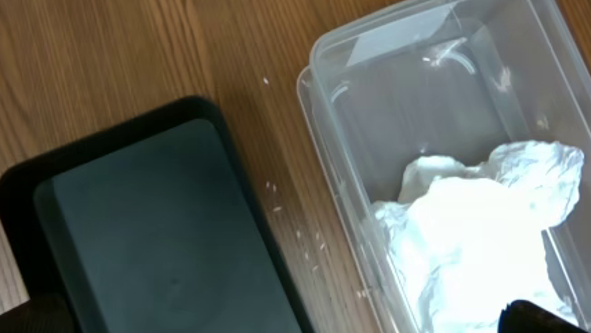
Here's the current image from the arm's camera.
camera range to point <97, 195> = 15.1 in
camera range to point <120, 178> = 15.2 in
camera range to point <525, 263> = 13.8 in
camera range to point <46, 89> = 15.4 in
camera range to point <576, 180> = 13.6 in
camera range to point <290, 104> = 16.1 in
3D dist point <46, 89> to point <184, 78> = 4.8 in
lens-to-point <184, 78> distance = 15.9 in
